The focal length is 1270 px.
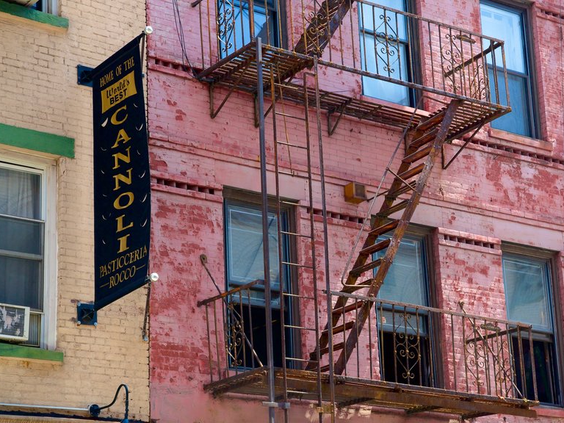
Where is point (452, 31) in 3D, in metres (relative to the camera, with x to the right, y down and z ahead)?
(2.20, -2.32, 16.28)

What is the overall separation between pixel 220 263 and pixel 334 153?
2196mm

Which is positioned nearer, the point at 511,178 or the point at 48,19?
the point at 48,19

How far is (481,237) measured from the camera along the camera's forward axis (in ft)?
50.5

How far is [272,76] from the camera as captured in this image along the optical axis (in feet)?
42.5

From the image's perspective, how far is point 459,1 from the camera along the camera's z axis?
1648 centimetres

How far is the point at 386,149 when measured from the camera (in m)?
15.1

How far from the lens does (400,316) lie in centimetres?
1466

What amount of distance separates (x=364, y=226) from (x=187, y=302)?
262cm

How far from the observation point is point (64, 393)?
38.5ft

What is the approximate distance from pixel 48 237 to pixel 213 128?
2.45 m

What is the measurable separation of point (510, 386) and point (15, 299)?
614 cm

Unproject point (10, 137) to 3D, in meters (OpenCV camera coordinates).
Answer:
(-2.60, -0.71, 12.24)

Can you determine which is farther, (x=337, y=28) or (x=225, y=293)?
(x=337, y=28)

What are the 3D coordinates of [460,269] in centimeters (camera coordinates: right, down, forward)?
(213, 69, 1511)

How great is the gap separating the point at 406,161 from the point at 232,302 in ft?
9.96

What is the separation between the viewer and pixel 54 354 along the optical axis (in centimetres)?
1169

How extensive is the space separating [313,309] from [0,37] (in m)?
4.37

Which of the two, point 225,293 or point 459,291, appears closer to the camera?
point 225,293

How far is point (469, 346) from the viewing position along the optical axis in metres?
14.8

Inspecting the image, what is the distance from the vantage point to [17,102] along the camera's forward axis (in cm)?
1244
